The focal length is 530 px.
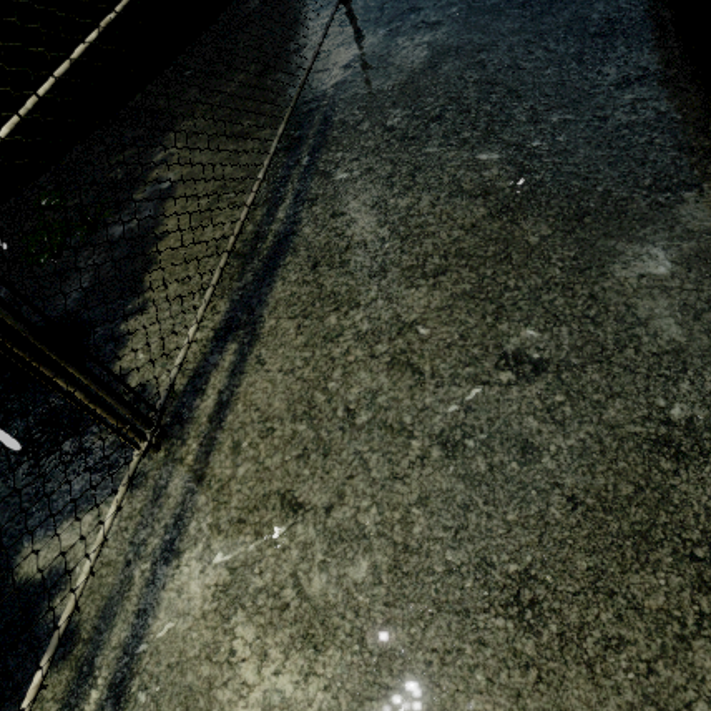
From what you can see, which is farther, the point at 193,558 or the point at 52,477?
the point at 52,477

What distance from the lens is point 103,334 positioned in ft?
11.4

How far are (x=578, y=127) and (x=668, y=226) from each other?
3.70 ft

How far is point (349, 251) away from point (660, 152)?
1970mm

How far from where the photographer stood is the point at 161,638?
2.22 meters

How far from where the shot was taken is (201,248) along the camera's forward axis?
3.71 metres

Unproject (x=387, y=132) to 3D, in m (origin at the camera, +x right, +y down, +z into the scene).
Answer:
(0.23, -1.64, 3.83)

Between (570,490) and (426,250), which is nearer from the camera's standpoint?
(570,490)

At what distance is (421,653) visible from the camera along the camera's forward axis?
6.44 ft

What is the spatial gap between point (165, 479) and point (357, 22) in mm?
4705

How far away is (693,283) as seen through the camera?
2.64 meters

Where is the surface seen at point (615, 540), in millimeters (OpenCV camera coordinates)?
(977, 695, 2112)

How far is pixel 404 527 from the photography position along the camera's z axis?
220 centimetres

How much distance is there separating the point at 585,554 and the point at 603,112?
301cm

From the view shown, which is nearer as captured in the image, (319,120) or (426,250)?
(426,250)

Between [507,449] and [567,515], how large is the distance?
1.10 ft

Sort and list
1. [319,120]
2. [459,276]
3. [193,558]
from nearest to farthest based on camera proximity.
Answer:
[193,558] → [459,276] → [319,120]

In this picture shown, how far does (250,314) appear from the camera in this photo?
3.16 metres

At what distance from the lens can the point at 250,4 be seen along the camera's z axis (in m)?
6.41

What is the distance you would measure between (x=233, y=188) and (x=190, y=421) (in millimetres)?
2049

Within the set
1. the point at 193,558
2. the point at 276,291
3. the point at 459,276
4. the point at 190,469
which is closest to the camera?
the point at 193,558

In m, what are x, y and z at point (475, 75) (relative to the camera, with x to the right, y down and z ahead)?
(0.91, -2.14, 3.99)

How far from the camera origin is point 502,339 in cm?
262
